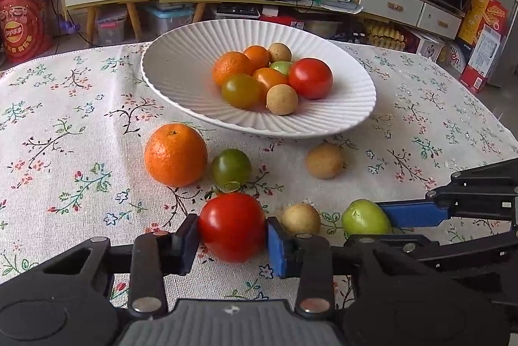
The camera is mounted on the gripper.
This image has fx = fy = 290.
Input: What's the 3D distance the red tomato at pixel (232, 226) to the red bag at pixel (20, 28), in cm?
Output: Roughly 124 cm in a straight line.
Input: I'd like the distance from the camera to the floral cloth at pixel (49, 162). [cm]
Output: I'd estimate 19 cm.
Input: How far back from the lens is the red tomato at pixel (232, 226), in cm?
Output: Approximately 14 cm.
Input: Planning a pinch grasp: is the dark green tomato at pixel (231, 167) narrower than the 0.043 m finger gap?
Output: Yes.
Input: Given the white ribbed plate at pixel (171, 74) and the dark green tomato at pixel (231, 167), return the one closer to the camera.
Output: Pretty sure it's the dark green tomato.
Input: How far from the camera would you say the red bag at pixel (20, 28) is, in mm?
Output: Looks like 836 mm.
